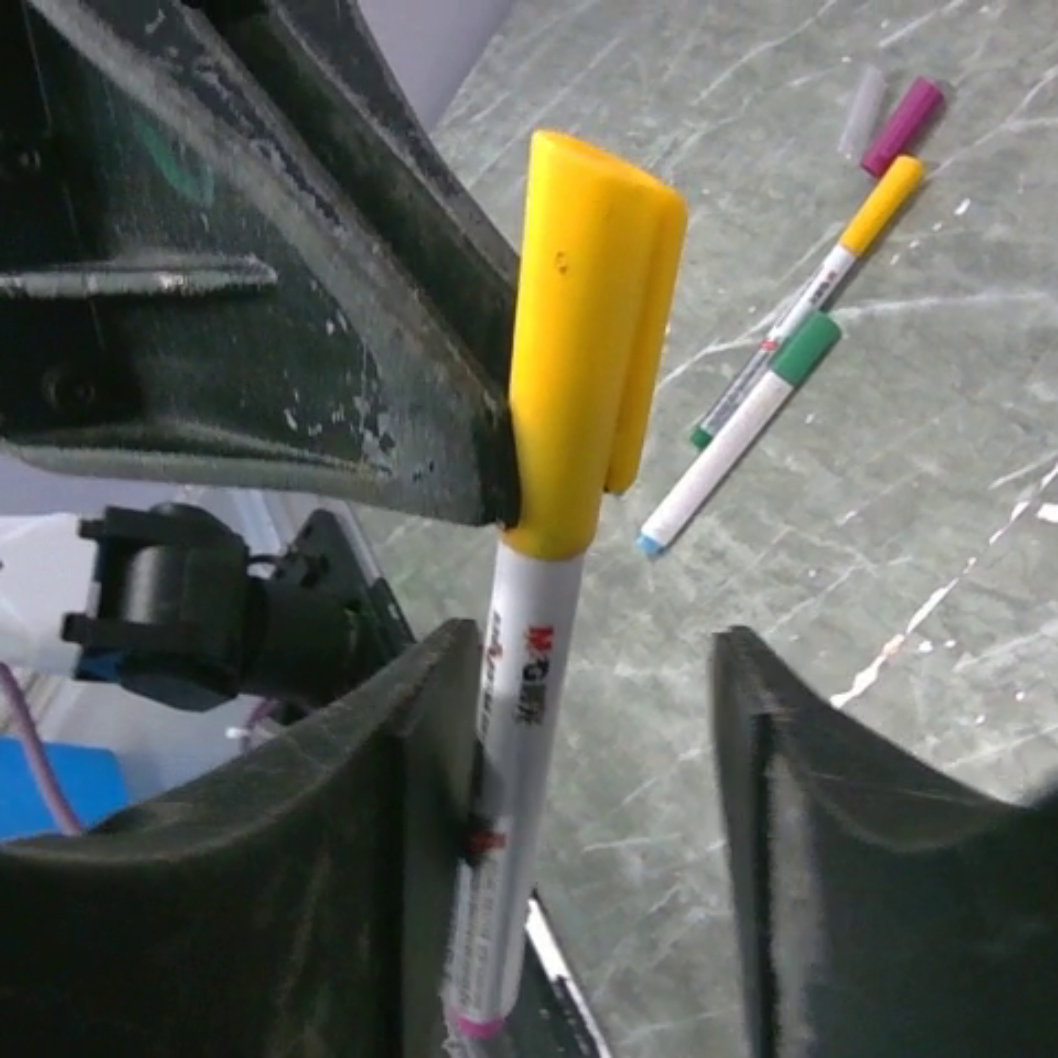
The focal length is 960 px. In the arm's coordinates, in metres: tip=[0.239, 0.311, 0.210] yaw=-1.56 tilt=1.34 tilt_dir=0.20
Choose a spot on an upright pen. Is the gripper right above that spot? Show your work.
Upright pen: pixel (516, 706)
Spot straight below the gripper: (1038, 782)
Error right in the picture ≈ 0.017 m, after correcting for the viewing angle (in raw pixels, the point is left of the landing spot)
Error up in the picture ≈ -0.017 m, after correcting for the viewing angle (in raw pixels, the point is above the landing spot)
Picture right, in the arm's axes = (cos(yaw), sin(yaw)) = (cos(-1.56), sin(-1.56)) = (0.011, -1.000)
Picture up, in the arm's axes = (-sin(yaw), cos(yaw)) = (1.000, 0.011)
Move = error right × picture right + error up × picture up = 0.017 × (0.011, -1.000) + (-0.017) × (1.000, 0.011) = (-0.017, -0.017) m
Target = tip + move = (0.239, 0.311) + (-0.017, -0.017) = (0.222, 0.294) m
Distance to move = √((-0.017)² + (-0.017)²) = 0.024 m
Lined up (within 0.02 m)? 0.024 ≥ 0.02, so no
